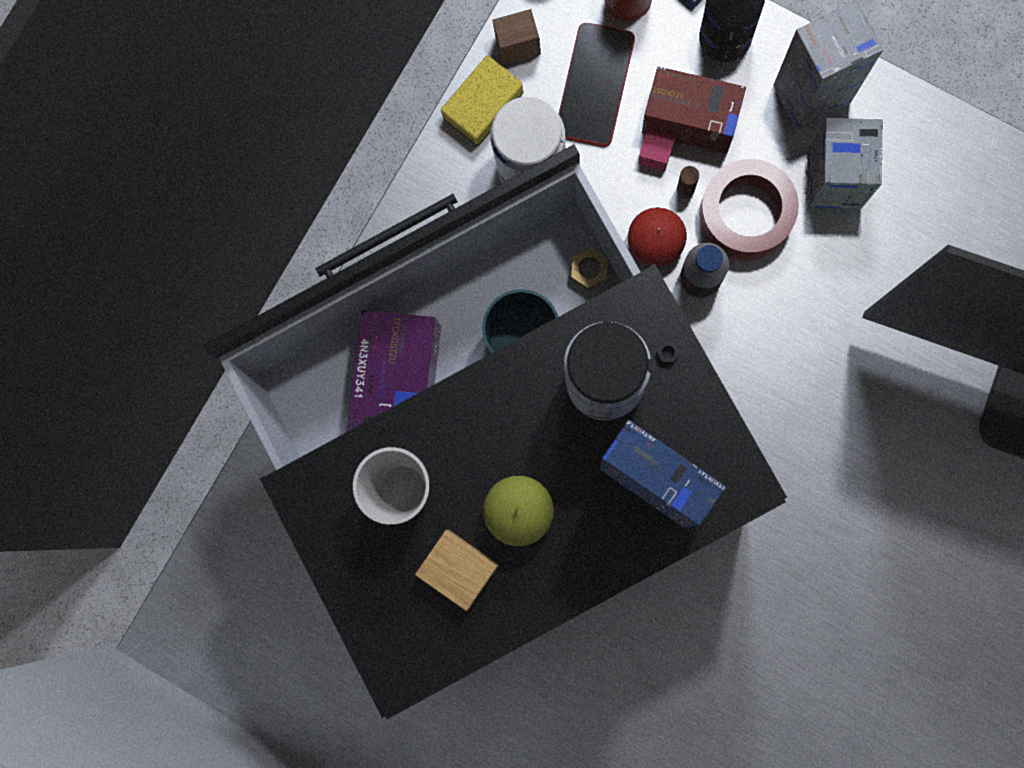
**Question:** I need to know which is nearer the camera, the block seen at (x=457, y=569) or the jar seen at (x=525, y=135).
**Answer:** the block

**Question:** distance camera the bottle seen at (x=703, y=270)
In feet, please.
**Answer:** 4.9 feet

**Question:** From the camera, how far is pixel (x=825, y=22), in feet?
**Answer:** 4.8 feet

**Question:** Distance of the jar seen at (x=525, y=135) relative to the bottle seen at (x=703, y=270), in feet?
**Answer:** 0.8 feet

**Question:** Do you think pixel (x=405, y=459) or pixel (x=736, y=392) is closer to the camera?
**Answer:** pixel (x=405, y=459)

**Question:** How far from the camera would you say pixel (x=277, y=521) is, in feet?
**Answer:** 5.3 feet

**Question:** Estimate how far the block seen at (x=457, y=569) lies from pixel (x=359, y=215) in the physical scene. In feet, please.
**Answer:** 4.0 feet

